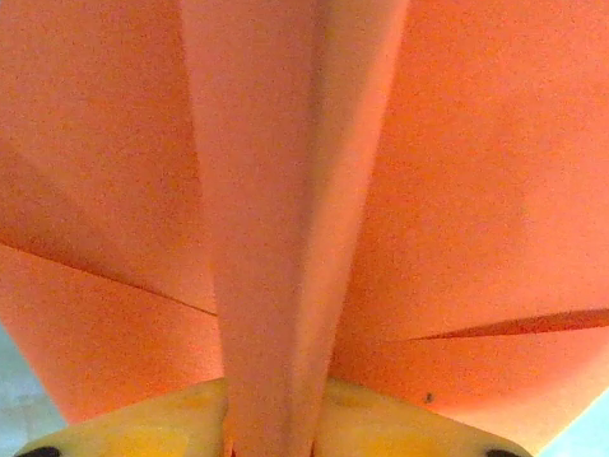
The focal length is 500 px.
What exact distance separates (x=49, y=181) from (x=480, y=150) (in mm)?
66

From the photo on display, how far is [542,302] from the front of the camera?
0.298 ft

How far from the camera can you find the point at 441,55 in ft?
0.24

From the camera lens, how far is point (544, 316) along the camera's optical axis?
3.62 inches

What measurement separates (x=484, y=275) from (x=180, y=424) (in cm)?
5.4

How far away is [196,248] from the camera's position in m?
0.08

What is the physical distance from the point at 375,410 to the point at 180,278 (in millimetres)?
36

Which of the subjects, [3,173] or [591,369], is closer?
[3,173]

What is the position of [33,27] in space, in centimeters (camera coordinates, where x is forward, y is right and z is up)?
(6.4, -3.7, 2.7)

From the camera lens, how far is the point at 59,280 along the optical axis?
7.6cm

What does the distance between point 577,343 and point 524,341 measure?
1.2 centimetres

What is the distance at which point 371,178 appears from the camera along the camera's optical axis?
80 millimetres

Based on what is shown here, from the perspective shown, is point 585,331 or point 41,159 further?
point 585,331

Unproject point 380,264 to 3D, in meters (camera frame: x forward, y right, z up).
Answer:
(0.084, 0.012, -0.006)

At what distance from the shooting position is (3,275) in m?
0.07

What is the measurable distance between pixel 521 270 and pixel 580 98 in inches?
1.15

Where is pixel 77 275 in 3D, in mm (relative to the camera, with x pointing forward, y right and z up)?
(76, -36, -7)

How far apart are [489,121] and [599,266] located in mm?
35

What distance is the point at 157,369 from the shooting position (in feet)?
0.28

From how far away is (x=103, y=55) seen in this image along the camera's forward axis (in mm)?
67
